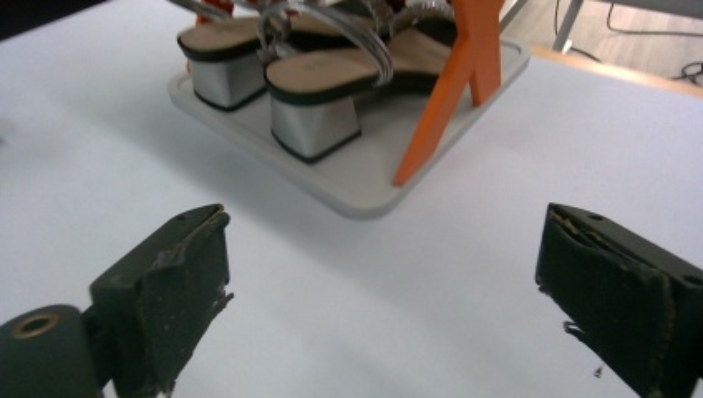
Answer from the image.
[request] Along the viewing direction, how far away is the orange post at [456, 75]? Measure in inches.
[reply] Roughly 8.1 in
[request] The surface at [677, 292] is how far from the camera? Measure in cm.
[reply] Roughly 6.1 cm
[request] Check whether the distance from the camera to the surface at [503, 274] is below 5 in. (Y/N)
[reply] N
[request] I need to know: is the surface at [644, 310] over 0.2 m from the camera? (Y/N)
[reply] N
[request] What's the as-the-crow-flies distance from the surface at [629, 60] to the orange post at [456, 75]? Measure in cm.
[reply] Roughly 178.5 cm
